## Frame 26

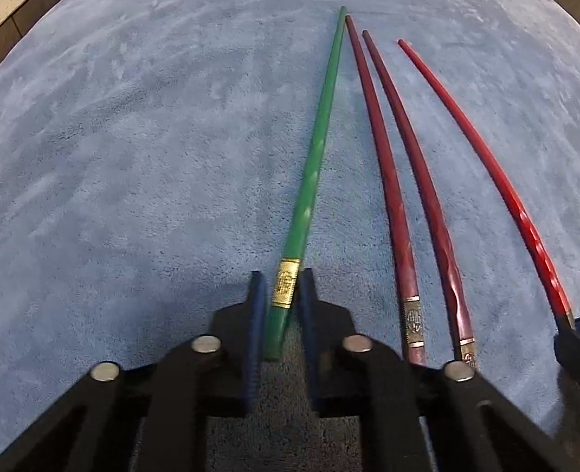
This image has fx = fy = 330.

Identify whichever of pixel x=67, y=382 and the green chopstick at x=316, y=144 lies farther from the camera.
the green chopstick at x=316, y=144
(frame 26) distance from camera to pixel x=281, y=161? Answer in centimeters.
approx. 15.1 cm
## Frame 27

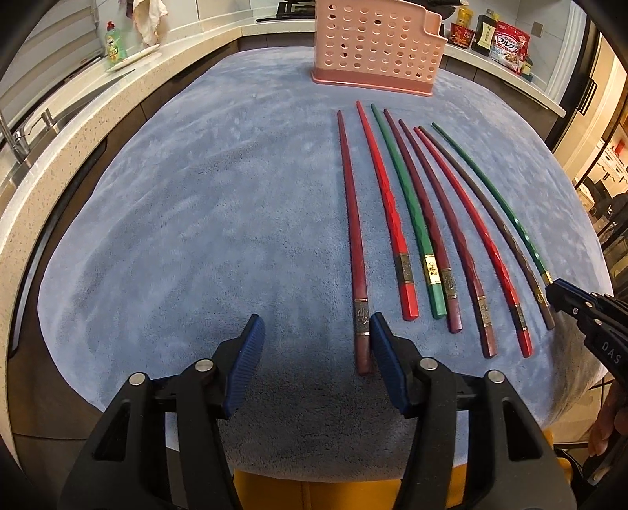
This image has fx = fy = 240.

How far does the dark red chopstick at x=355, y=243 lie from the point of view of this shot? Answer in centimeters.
approx. 14.6 cm
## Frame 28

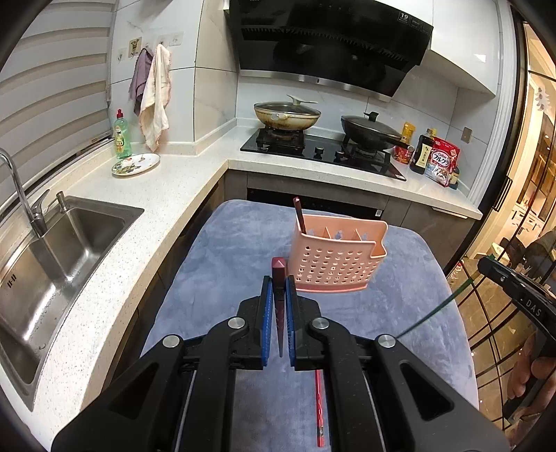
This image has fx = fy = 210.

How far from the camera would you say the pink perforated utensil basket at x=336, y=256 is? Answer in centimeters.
approx. 36.1 cm
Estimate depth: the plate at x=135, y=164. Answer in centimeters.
approx. 65.7 cm
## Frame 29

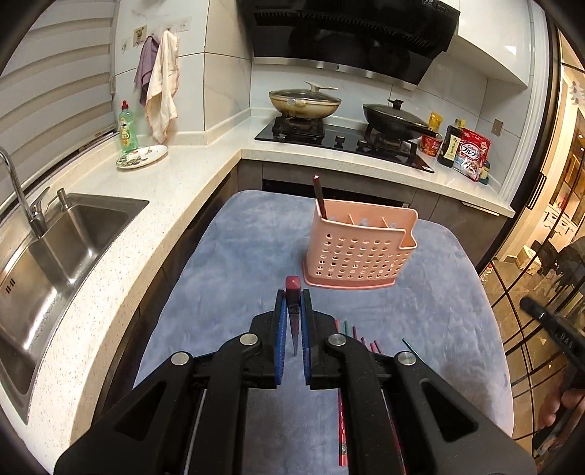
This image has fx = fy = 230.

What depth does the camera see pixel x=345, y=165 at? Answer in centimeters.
approx. 73.9 cm
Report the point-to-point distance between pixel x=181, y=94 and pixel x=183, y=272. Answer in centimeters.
approx. 64.4 cm
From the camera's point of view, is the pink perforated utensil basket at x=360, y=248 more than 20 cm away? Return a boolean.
true
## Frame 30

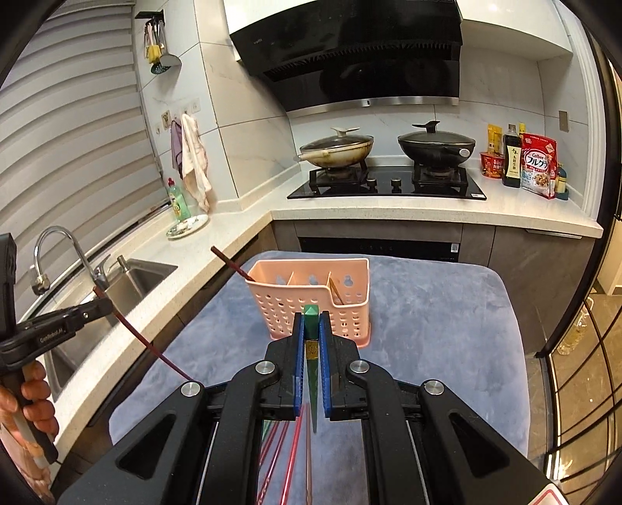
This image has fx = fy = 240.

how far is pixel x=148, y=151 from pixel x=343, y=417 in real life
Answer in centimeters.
approx. 131.3 cm
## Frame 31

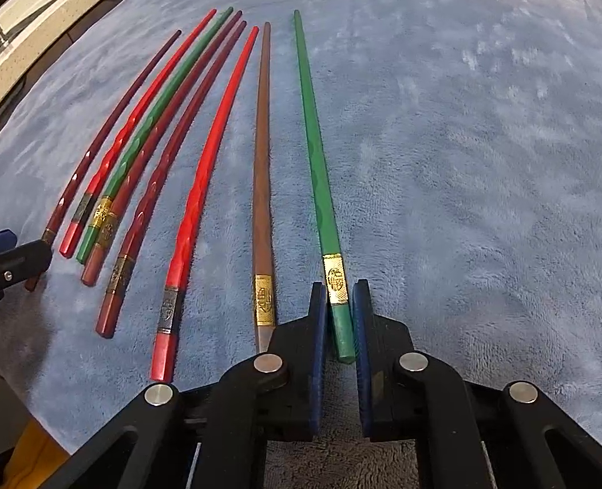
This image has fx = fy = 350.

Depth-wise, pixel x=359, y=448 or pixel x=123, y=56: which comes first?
pixel x=359, y=448
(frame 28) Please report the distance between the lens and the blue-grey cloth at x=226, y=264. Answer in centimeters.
approx. 45.0 cm
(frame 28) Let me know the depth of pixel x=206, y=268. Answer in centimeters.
approx. 43.0 cm
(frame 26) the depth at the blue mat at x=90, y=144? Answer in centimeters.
approx. 15.1 cm
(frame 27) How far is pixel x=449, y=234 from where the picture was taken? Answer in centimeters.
approx. 15.5 cm
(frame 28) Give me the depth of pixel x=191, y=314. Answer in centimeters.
approx. 34.2 cm
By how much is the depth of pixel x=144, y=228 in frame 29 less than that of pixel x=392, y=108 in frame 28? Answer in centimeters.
67.9 cm
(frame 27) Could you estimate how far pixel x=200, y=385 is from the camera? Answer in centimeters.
approx. 6.4 cm
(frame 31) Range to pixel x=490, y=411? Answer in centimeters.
approx. 6.4 cm
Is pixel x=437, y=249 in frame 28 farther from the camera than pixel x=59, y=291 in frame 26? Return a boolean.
true
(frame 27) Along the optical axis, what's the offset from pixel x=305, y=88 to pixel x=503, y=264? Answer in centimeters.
approx. -11.9 cm
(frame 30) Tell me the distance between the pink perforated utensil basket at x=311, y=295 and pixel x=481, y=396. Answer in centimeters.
approx. 31.3 cm
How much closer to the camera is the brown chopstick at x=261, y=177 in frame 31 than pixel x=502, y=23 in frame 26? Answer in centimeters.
7.0 cm
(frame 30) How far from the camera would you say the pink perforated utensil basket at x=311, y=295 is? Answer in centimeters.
approx. 33.7 cm
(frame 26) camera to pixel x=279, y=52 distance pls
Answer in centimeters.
approx. 18.4 cm
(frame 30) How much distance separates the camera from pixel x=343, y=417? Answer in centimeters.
approx. 6.2 cm
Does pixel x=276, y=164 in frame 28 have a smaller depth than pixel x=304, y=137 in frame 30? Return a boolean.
true
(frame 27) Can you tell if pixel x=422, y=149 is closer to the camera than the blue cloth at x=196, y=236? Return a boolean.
false
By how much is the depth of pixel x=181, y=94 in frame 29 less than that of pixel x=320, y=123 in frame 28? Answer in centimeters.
58.7 cm
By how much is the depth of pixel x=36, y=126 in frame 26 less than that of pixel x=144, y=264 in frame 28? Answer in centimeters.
18.7 cm
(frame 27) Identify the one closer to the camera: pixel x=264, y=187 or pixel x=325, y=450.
pixel x=325, y=450
